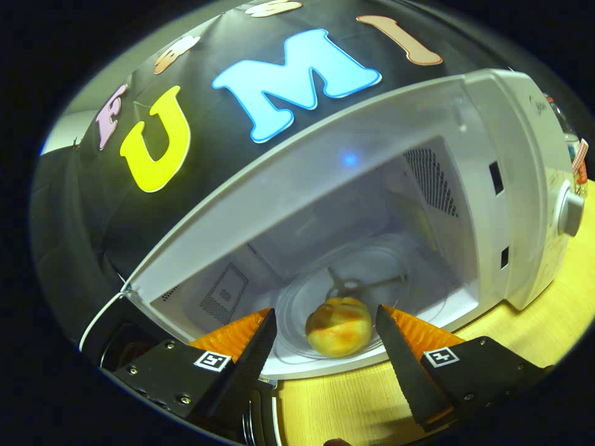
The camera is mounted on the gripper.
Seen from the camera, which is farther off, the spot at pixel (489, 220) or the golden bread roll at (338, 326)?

the golden bread roll at (338, 326)

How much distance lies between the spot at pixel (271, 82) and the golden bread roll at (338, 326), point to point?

53.3 cm

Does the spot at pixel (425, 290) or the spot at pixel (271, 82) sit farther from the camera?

the spot at pixel (271, 82)

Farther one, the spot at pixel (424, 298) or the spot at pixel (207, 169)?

the spot at pixel (207, 169)

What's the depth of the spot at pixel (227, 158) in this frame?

44.5 cm

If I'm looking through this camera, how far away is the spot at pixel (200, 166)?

45.5 cm

